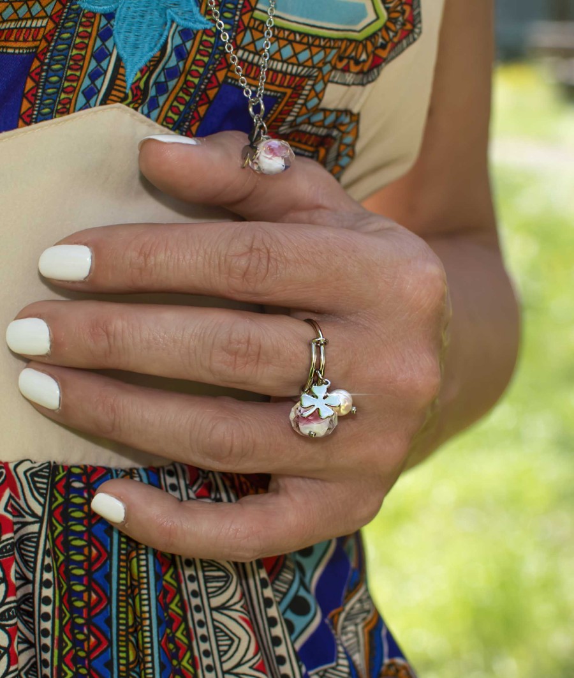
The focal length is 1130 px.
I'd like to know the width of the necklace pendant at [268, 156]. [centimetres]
1.2 cm
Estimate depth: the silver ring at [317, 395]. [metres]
0.268 m
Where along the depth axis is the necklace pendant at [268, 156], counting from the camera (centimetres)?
26.8 cm
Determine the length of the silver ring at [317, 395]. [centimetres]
2.7 cm
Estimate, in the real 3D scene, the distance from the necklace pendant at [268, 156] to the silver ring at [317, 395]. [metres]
0.058 m
